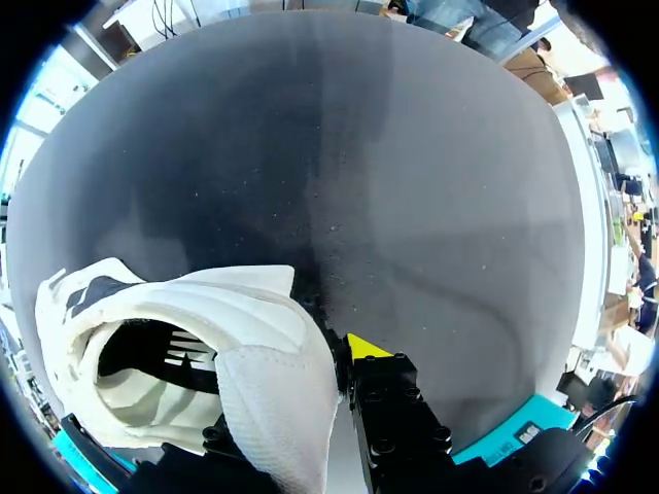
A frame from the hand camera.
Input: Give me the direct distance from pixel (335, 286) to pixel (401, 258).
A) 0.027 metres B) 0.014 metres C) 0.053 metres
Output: C) 0.053 metres
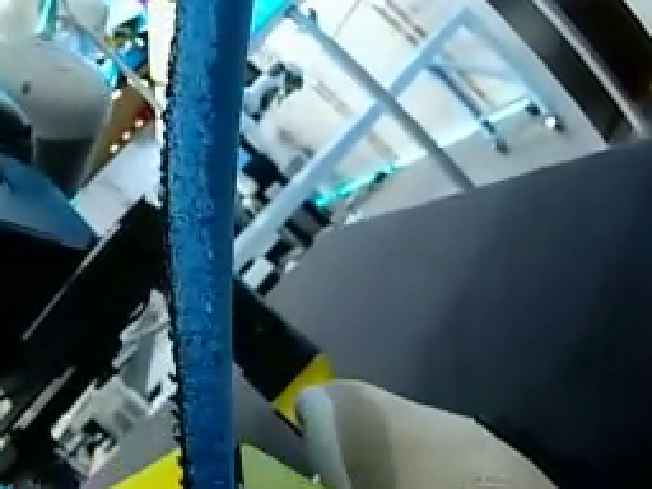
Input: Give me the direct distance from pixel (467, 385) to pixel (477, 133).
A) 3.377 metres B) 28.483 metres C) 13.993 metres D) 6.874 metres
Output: A) 3.377 metres
